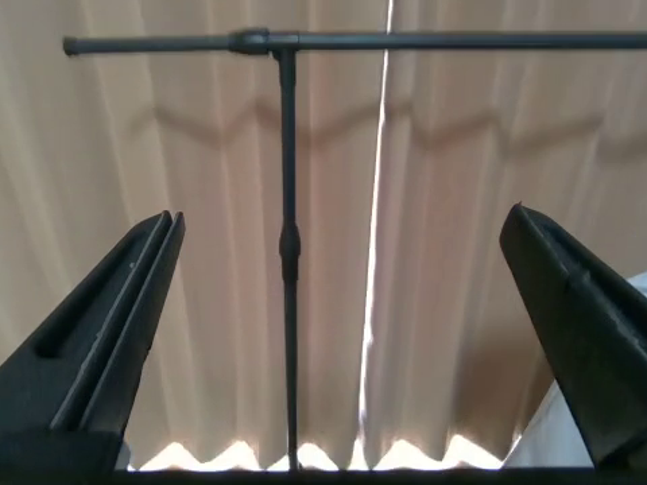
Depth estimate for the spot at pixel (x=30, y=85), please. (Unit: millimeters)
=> Depth: 668 mm.
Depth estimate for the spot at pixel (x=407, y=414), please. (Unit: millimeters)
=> Depth: 1060 mm.
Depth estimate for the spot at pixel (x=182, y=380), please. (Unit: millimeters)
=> Depth: 992 mm.
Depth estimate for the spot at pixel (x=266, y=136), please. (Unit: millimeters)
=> Depth: 724 mm.
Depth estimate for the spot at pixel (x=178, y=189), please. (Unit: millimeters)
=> Depth: 762 mm.
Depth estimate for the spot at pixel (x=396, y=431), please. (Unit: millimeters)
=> Depth: 1099 mm.
